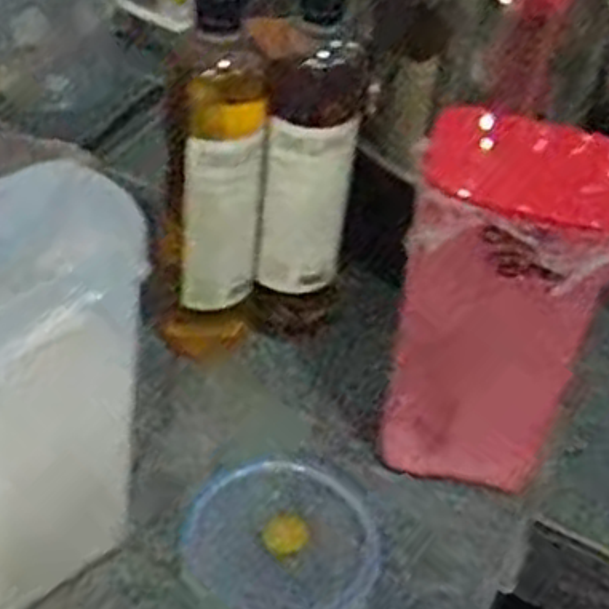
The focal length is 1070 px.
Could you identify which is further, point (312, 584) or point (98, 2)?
point (98, 2)

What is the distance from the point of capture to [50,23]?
102.5 centimetres

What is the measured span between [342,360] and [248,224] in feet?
0.485

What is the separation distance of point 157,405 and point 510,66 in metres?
0.357

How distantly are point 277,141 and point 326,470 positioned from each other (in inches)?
8.57

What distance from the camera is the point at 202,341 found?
787 millimetres

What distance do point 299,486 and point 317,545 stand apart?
3.9 centimetres

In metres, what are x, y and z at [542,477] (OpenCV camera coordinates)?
(0.158, 0.113, 0.722)

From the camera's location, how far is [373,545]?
685mm

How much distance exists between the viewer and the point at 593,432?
2.481 feet

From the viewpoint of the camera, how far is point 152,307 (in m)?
0.797

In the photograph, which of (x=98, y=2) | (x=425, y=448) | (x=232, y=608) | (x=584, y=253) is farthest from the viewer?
(x=98, y=2)

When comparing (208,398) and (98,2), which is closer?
(208,398)

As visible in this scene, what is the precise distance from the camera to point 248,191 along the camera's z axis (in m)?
0.706

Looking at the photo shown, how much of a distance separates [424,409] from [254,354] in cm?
14.8

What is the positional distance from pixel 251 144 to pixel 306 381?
7.52 inches

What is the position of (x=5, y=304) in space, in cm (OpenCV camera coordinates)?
(-15.1, -0.1, 54.5)

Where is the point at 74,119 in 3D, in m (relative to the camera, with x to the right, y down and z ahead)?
(-0.231, -0.186, 1.060)

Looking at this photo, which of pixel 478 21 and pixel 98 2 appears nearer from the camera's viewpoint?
pixel 478 21

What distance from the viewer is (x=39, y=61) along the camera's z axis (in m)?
1.035

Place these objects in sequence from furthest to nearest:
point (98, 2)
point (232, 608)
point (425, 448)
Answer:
1. point (98, 2)
2. point (425, 448)
3. point (232, 608)

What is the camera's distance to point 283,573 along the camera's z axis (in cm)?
65.5

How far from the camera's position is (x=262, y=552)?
659mm
